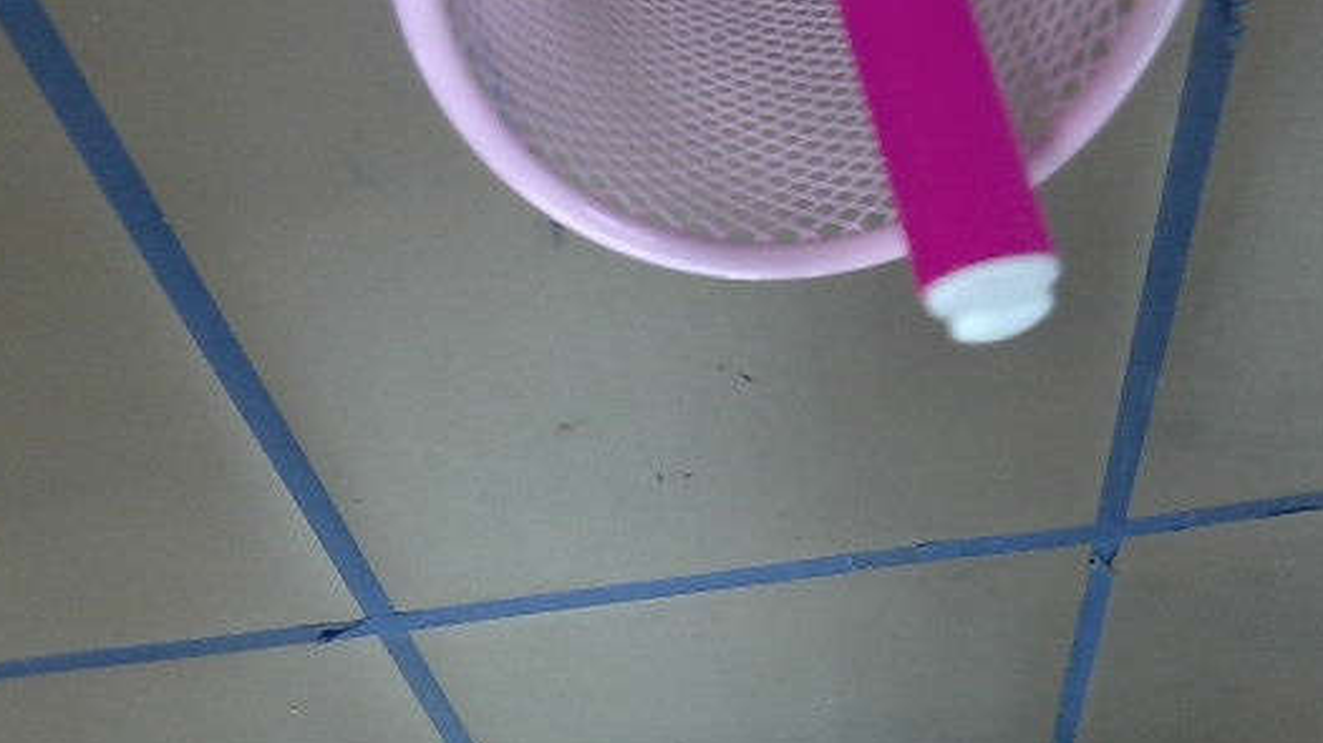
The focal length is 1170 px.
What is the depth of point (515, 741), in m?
0.458
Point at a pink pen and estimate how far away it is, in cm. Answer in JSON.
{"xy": [966, 200], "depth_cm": 11.2}
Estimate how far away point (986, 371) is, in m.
0.322
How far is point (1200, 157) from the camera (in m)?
0.274
